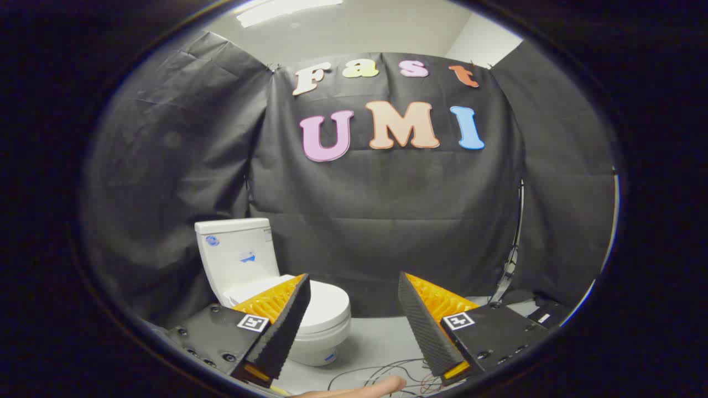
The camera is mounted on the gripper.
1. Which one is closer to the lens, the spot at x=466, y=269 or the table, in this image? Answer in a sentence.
I don't see the table anywhere in the frame.
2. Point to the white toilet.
x=310, y=331
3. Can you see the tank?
yes
